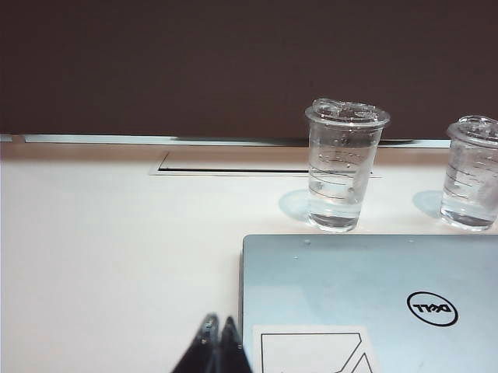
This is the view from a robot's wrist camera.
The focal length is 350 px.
Q: The silver laptop would linger in the frame longest under a pan in which direction, left or right?
1) left 2) right
A: 2) right
Q: Explaining to a person looking back at the camera: is the cup on their left or right relative to the silver laptop?
1) right 2) left
A: 1) right
Q: If you push the cup sideways from its left side, as seen from the camera, does it move away from the gripper or toward the gripper?
1) away from the gripper 2) toward the gripper
A: 1) away from the gripper
